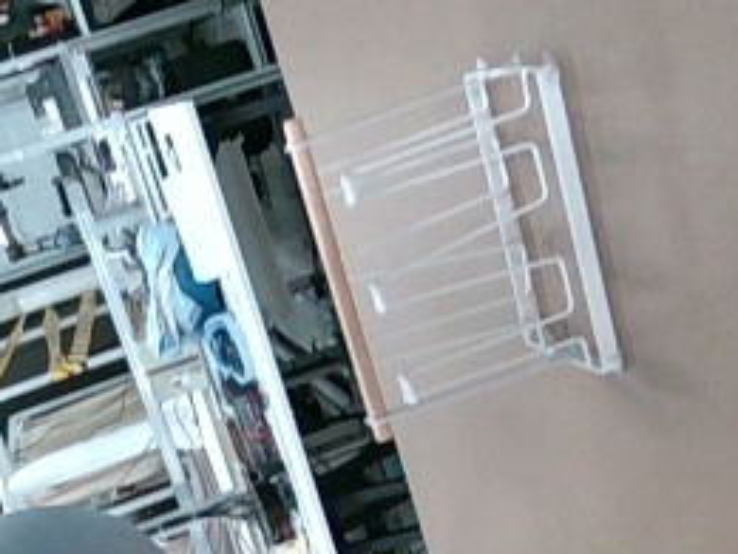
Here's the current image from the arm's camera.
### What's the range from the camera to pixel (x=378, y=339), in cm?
118.9

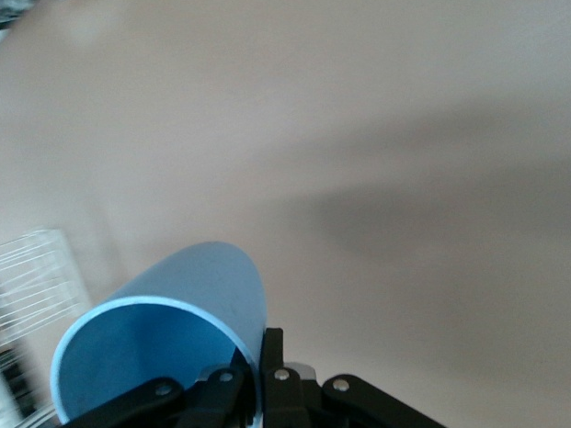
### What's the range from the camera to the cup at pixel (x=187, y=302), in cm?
11.9

